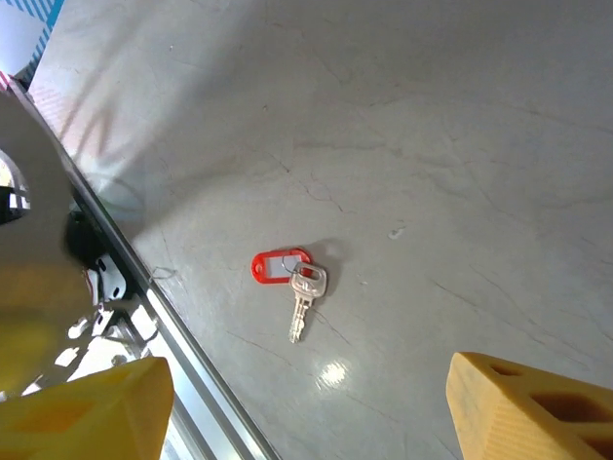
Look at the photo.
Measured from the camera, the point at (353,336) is 0.231 m away.
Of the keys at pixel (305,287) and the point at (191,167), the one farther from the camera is the point at (191,167).
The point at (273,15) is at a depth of 0.287 m.
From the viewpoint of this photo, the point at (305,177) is 0.259 m away.
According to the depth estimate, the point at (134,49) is 0.380 m from the camera.
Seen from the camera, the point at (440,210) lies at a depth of 0.211 m.
